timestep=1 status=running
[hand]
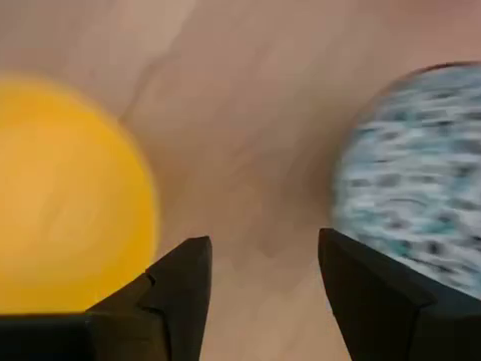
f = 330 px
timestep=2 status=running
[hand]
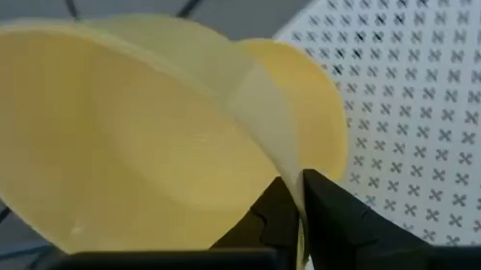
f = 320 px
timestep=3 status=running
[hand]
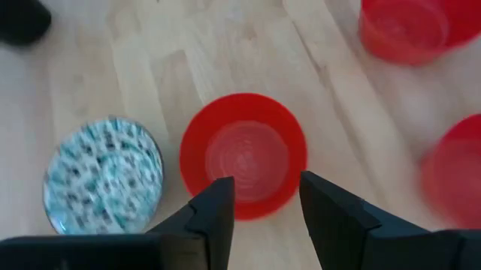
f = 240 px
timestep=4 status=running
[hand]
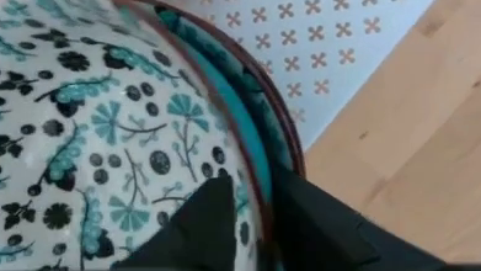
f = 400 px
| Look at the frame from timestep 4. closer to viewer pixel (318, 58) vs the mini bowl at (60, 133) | The mini bowl at (60, 133). |
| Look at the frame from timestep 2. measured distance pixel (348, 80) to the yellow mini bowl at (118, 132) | 143 mm. |
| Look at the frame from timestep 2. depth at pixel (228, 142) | 150 mm. |
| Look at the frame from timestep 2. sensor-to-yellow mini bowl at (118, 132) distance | 154 mm. |
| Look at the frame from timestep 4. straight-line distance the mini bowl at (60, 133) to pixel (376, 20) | 138 mm. |
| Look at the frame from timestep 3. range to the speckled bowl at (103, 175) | 267 mm. |
